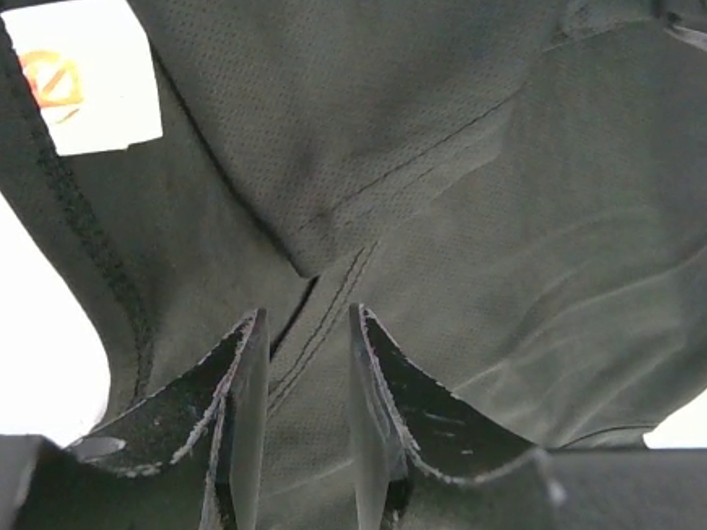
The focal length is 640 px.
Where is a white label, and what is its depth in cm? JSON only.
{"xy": [83, 70], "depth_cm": 12.9}
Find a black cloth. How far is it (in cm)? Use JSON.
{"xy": [433, 46], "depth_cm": 16.4}
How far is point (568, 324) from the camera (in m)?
0.246
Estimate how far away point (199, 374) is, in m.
0.104
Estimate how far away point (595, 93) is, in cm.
19.9
